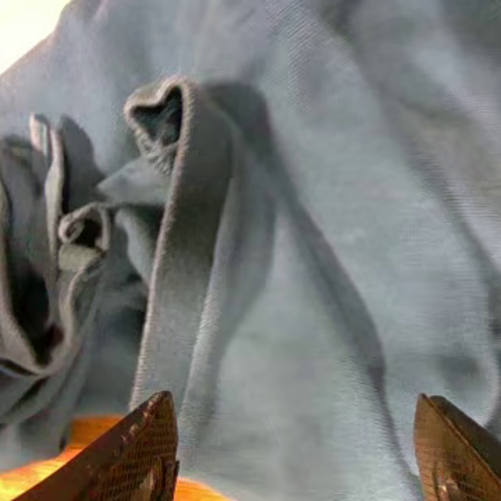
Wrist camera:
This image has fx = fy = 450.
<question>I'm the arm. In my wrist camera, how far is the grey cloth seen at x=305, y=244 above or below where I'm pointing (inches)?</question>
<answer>Up by 0.3 inches</answer>
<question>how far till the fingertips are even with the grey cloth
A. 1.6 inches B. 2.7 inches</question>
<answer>B. 2.7 inches</answer>
